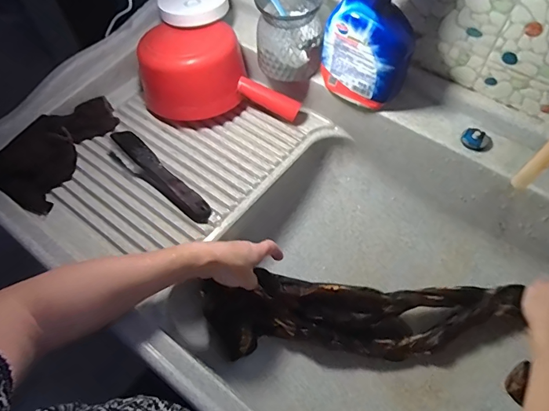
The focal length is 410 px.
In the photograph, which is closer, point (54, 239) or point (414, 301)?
point (54, 239)

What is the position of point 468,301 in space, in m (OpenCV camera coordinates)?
(0.300, 0.149, 0.642)

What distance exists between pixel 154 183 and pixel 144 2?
1.215 ft

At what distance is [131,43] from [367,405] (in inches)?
28.44

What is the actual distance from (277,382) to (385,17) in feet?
1.728

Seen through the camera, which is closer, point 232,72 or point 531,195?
point 531,195

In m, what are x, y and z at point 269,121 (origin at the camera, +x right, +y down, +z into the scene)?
(-0.008, -0.149, 0.728)

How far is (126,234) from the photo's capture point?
1.956 feet

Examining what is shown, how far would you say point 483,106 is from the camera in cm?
61.5

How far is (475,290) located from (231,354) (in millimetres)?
391

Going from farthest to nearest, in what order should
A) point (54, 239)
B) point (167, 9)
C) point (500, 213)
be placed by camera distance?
1. point (167, 9)
2. point (500, 213)
3. point (54, 239)

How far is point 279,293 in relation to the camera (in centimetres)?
61.8

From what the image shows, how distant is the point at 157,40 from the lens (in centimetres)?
66.8

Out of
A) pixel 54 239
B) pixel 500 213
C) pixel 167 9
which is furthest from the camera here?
pixel 167 9

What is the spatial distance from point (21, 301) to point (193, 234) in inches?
9.72

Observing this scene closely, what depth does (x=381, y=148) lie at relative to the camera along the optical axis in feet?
2.288

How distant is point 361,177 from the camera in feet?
2.483

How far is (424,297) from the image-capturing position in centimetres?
64.1

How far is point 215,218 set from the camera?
2.012 feet

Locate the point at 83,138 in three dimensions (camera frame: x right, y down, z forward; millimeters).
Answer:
(-316, -111, 680)

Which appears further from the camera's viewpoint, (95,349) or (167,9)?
(167,9)

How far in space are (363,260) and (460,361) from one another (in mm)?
215

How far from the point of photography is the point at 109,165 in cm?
67.1
